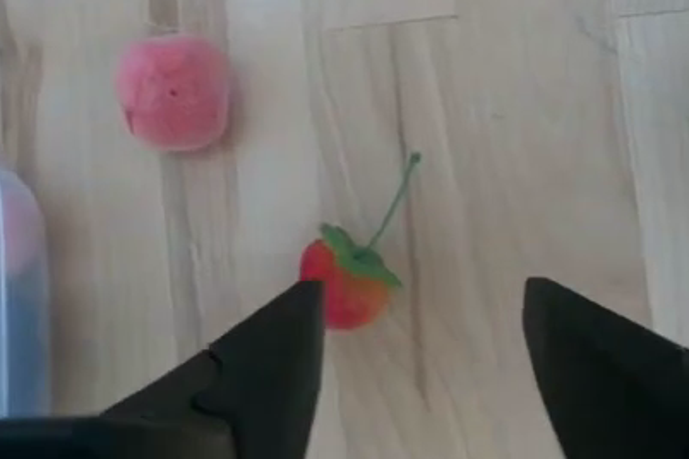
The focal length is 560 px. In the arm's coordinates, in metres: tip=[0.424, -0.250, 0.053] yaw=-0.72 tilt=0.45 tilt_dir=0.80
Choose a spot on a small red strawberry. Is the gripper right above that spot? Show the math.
Small red strawberry: at (345, 264)
Where the gripper would land: (408, 294)
Offset right in the picture ≈ -0.018 m
Offset up in the picture ≈ 0.008 m
Picture right, in the arm's axes = (cos(yaw), sin(yaw)) = (cos(-0.72), sin(-0.72)) = (0.752, -0.659)
Picture up, in the arm's axes = (-sin(yaw), cos(yaw)) = (0.659, 0.752)
Move = offset right × picture right + offset up × picture up = -0.018 × (0.752, -0.659) + 0.008 × (0.659, 0.752) = (-0.008, 0.018) m
New position = tip + move = (0.424, -0.250) + (-0.008, 0.018) = (0.416, -0.232) m
Distance to move = √((-0.008)² + 0.018²) = 0.01970 m
Lined up (within 0.02 m)? 0.01970 < 0.02, so yes
